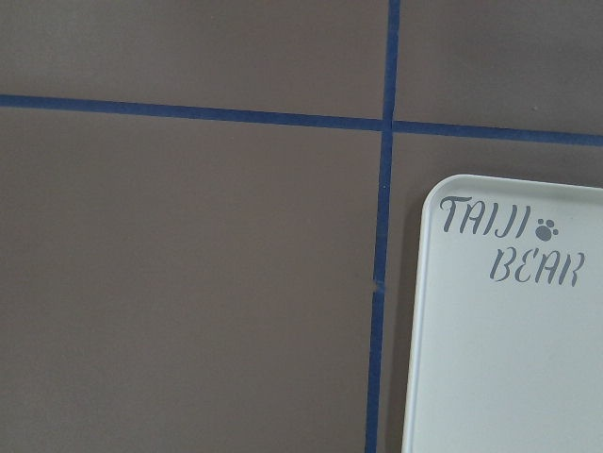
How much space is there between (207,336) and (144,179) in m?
0.140

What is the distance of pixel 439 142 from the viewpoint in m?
0.374

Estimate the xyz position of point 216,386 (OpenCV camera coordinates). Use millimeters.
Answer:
(-71, 130, 363)

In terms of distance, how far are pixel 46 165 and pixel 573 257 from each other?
1.477ft

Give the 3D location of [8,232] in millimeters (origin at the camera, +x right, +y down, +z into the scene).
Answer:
(-241, 3, 359)

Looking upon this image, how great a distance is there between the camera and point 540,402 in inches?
14.50

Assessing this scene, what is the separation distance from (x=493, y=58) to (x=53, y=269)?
0.412 meters

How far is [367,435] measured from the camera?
0.365 metres

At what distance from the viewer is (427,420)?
0.364m

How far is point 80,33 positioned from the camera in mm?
366

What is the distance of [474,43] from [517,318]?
0.238m

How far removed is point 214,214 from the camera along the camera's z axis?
36.6cm

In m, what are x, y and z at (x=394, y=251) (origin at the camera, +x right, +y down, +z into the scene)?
(0.078, 0.019, 0.370)

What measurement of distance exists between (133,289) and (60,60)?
20.0 cm

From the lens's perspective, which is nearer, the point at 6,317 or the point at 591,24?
the point at 6,317

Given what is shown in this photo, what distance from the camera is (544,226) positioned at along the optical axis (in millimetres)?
374

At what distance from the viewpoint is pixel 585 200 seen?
376 millimetres

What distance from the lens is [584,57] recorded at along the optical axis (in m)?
0.381

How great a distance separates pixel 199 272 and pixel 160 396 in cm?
10.7
